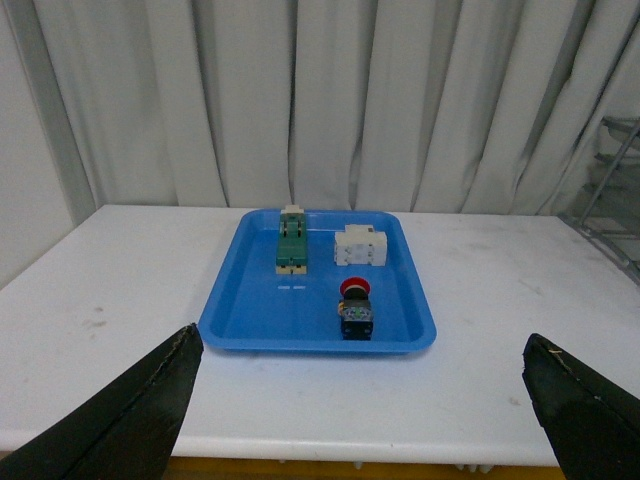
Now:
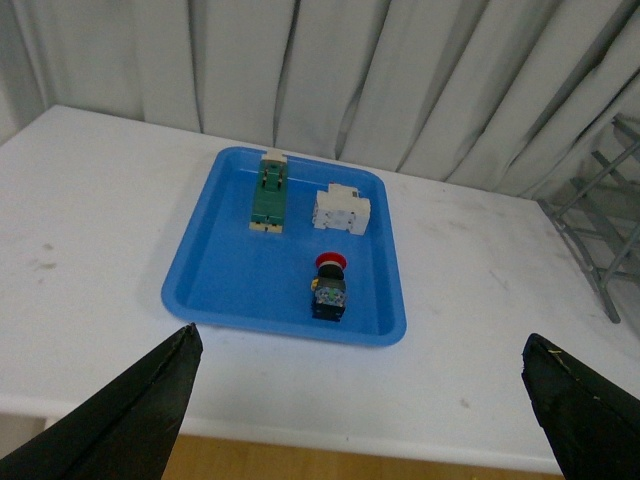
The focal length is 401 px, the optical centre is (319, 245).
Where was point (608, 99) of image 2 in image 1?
[591, 104]
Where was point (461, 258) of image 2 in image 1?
[487, 273]
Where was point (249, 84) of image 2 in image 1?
[262, 155]
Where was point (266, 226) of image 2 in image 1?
[291, 268]
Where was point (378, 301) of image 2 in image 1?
[407, 318]
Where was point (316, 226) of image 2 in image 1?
[338, 263]
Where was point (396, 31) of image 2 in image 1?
[379, 85]
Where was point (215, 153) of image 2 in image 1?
[240, 218]
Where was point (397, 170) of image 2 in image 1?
[411, 210]
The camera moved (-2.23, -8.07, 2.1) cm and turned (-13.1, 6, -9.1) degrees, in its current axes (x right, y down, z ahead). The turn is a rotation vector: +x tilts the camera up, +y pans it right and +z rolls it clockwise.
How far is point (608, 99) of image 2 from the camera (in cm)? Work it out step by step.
Match in image 1: (591, 104)
Lens distortion: small
With the camera's turn undone = (591, 104) rotated by (13.1, -6, 9.1) degrees = (582, 50)
Disparity in y = 50 - 99 = -49 px
Pixels from centre = 50 - 245 = -195 px
Depth = (focal length · move down - pixels from centre · move ahead) / disparity = (401 · (-8.07) - (-195) · 2.1) / (-49) = (-3236.07 - (-409.5)) / (-49) = -2826.57 / (-49) = 57.7 cm
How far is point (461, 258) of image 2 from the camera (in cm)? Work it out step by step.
Match in image 1: (487, 273)
Lens distortion: small
With the camera's turn undone = (487, 273) rotated by (13.1, -6, 9.1) degrees = (441, 204)
Disparity in y = 204 - 258 = -54 px
Pixels from centre = 204 - 245 = -41 px
Depth = (focal length · move down - pixels from centre · move ahead) / disparity = (401 · (-8.07) - (-41) · 2.1) / (-54) = (-3236.07 - (-86.1)) / (-54) = -3149.97 / (-54) = 58.3 cm
